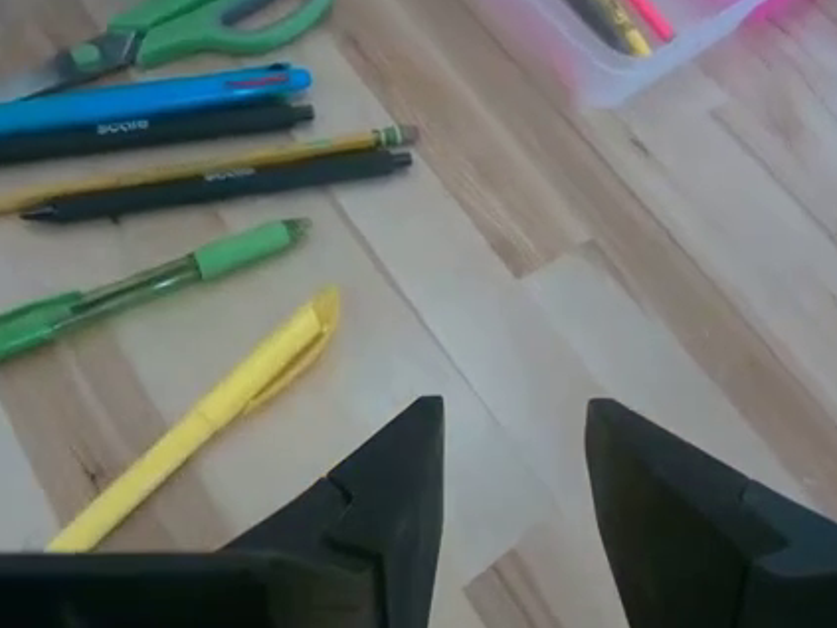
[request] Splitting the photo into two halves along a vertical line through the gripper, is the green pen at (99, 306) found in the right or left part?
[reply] left
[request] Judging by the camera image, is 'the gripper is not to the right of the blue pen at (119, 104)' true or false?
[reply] false
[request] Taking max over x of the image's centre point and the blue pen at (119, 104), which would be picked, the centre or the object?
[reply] the centre
